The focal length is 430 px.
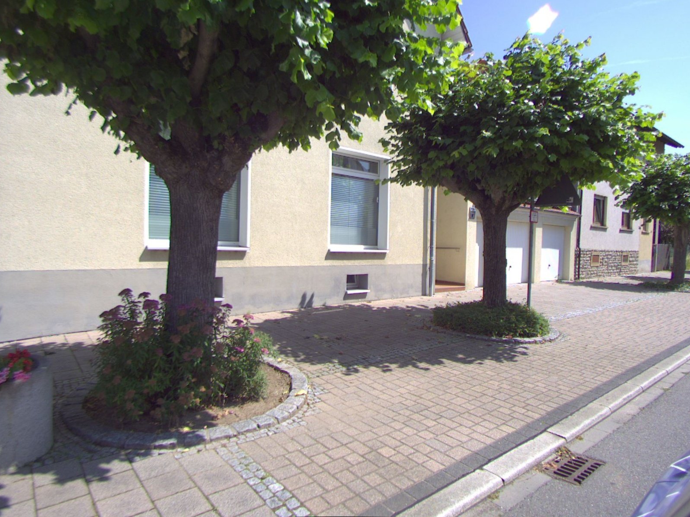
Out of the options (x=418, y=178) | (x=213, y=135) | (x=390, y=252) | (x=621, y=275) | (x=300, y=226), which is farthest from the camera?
(x=621, y=275)

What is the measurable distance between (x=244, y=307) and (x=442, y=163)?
4.24 meters

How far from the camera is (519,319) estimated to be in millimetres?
7036

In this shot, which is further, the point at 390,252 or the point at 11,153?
the point at 390,252

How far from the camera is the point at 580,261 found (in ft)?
58.2

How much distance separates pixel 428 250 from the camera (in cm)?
1120

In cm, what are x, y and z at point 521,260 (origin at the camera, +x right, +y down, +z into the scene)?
(625, 7, 1526)

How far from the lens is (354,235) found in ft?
32.8

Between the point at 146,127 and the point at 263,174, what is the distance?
4.61 meters

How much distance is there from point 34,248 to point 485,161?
6.50 metres

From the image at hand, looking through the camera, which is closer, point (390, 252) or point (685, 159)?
point (390, 252)

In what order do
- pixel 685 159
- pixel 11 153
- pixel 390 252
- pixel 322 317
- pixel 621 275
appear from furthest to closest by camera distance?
pixel 621 275, pixel 685 159, pixel 390 252, pixel 322 317, pixel 11 153

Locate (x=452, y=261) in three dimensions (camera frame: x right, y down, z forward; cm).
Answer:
(328, 10, 1309)

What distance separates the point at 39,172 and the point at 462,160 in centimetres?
604

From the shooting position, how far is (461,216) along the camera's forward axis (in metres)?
12.8

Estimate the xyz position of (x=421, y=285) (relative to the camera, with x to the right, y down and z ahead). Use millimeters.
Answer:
(1955, 667, 11051)

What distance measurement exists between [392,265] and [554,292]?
548cm

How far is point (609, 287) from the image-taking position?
1476 centimetres

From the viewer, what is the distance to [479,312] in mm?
7234

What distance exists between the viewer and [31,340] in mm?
5680

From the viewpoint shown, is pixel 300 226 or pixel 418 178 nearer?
pixel 418 178

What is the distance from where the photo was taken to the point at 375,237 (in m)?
10.5

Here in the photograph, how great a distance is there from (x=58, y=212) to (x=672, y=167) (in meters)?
18.4
